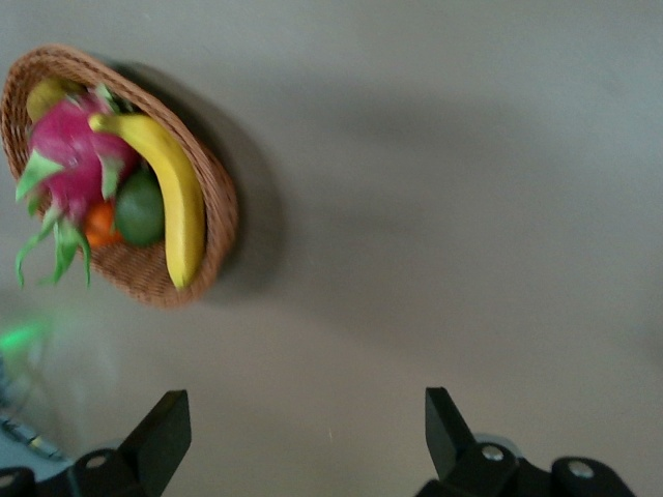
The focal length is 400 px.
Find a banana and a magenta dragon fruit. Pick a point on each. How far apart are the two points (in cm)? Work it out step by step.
Banana: pixel (139, 129), depth ≈ 39.4 cm
Magenta dragon fruit: pixel (77, 166), depth ≈ 40.2 cm
Offset in the image plane ≈ 7.5 cm
Depth offset = 40.2 - 39.4 = 0.8 cm
Distance = √(offset in the image plane² + depth offset²) = √(7.5² + 0.8²) = 7.5 cm
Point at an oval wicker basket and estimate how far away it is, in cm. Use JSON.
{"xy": [137, 269], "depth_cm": 49.9}
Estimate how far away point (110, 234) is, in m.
0.464
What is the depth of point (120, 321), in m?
0.631
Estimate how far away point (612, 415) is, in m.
0.370
